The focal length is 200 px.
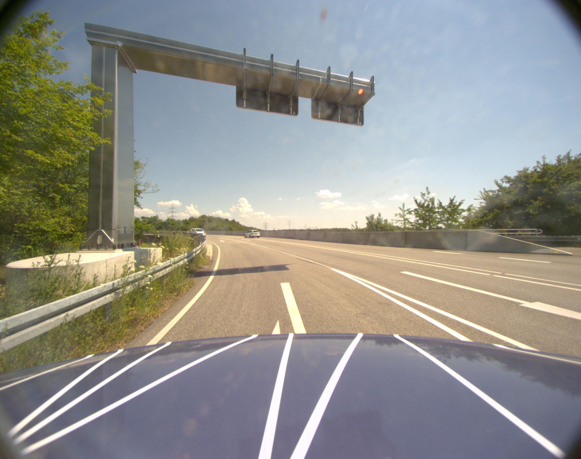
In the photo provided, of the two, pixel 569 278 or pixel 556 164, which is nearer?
pixel 569 278

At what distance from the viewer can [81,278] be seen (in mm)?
4682

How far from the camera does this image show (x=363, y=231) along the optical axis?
22495mm

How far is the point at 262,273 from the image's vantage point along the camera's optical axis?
7.91 metres

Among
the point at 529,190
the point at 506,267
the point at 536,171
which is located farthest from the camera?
the point at 536,171

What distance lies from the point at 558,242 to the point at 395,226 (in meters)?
12.4

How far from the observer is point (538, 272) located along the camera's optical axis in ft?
21.4

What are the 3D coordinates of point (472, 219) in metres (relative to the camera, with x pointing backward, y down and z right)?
(-16.91, -1.04, 15.00)

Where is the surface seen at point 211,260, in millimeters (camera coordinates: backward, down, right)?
(-11575, 1599, -4572)

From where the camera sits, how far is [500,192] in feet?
53.8

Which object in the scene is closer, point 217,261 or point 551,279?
point 551,279

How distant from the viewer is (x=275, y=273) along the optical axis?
25.7 feet

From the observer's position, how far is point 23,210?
783 cm

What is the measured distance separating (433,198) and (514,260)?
10.6m

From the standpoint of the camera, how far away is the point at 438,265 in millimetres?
8324

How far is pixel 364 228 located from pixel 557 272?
63.0 feet

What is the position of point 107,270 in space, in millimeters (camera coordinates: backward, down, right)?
(-5331, 1004, -4817)

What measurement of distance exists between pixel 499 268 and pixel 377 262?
4.11 meters

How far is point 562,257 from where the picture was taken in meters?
8.92

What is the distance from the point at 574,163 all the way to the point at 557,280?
1684cm

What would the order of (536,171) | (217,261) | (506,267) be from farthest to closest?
1. (536,171)
2. (217,261)
3. (506,267)

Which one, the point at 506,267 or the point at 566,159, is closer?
the point at 506,267

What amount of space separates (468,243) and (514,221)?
686 centimetres
